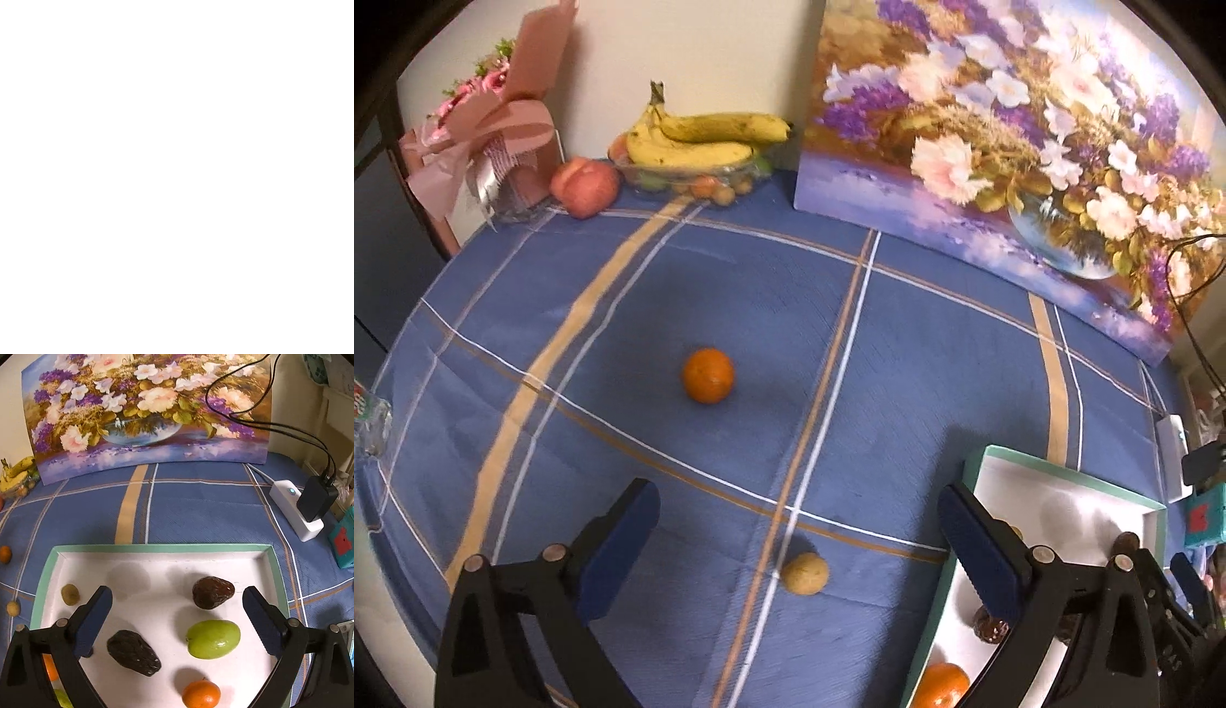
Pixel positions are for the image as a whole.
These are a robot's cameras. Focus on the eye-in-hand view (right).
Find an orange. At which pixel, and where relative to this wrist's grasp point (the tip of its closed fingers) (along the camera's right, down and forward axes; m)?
[707,375], offset (-0.055, -0.040, 0.077)

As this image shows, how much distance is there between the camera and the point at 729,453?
0.209 m

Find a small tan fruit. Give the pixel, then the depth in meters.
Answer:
[804, 573], 0.159 meters

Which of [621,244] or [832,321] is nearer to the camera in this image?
[832,321]

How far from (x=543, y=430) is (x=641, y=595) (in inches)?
5.60

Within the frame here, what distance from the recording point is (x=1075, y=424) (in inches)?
8.99

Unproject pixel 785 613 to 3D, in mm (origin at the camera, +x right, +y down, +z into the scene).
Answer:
(-5, 136, 163)

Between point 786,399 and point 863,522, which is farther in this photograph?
point 786,399

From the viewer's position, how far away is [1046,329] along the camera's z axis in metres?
0.285

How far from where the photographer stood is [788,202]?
34.6 cm

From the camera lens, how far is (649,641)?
0.144 m

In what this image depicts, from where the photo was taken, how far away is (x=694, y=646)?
14.7 cm

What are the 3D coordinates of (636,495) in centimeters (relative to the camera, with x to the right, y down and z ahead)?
(-4.7, 3.4, 8.9)

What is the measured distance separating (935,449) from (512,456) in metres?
0.320

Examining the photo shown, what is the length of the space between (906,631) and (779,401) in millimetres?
179

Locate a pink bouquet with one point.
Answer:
(485, 141)

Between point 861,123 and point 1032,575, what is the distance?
357 millimetres

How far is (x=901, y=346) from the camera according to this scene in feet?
0.836

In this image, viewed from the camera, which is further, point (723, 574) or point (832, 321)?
point (832, 321)

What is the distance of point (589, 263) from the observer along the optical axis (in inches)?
11.12
